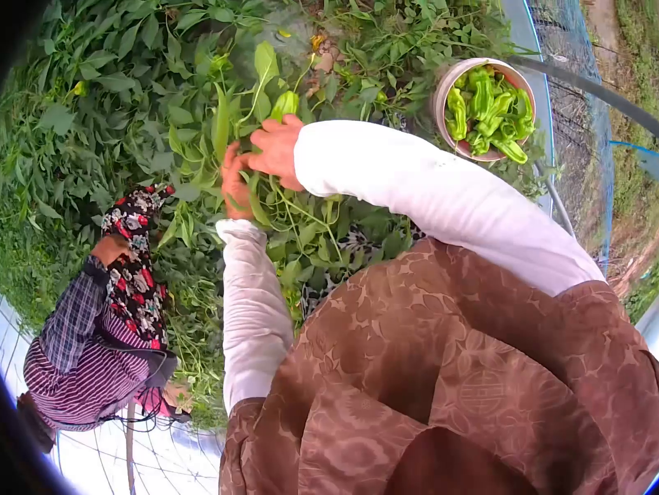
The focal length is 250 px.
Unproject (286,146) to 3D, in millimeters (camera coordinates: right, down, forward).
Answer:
(-55, -122, 290)

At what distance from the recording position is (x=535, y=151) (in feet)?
2.134

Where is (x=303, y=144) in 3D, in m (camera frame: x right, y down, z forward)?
(-0.031, -0.111, 0.260)

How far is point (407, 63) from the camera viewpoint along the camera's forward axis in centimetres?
70.7

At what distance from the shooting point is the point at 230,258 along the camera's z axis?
375 mm

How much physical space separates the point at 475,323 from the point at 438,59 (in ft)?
2.372

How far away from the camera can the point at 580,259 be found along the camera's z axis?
0.118 metres

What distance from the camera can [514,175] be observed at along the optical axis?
81.4 cm

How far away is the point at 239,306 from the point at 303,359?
166 mm

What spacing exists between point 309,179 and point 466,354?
0.236 meters

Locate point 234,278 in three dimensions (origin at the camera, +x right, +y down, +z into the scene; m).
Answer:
(-0.141, 0.046, 0.356)

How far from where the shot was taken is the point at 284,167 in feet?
0.969

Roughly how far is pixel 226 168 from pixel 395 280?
1.095 feet

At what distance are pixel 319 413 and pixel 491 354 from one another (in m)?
0.095

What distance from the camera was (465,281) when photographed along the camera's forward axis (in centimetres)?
18.3

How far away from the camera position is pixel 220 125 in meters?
0.290

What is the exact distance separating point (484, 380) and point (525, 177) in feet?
3.660

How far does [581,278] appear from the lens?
4.48 inches
